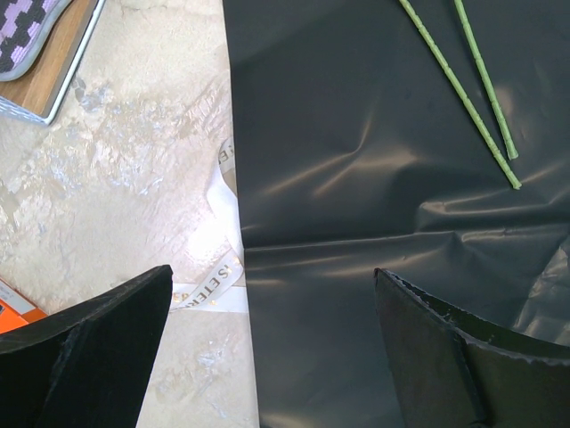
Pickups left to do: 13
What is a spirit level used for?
It is used to check whether a surface is level or upright.
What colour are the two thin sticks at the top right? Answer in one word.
Green
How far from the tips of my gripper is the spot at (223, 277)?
185 millimetres
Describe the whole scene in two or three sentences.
A dark plastic-like sheet lies over a pale, mottled floor, with two thin green rods on it near the top. Strips of whitish tape with printed lettering stick out from the sheet's left edge, and a patterned purple and black item sits on a wooden-looking surface in the top left corner. Two dark gripper fingers reach in from the bottom, and a bit of something orange shows at the left edge.
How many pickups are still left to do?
13 pickups
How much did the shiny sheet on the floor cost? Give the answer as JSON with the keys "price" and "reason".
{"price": null, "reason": "The photo doesn't show what the sheet cost."}
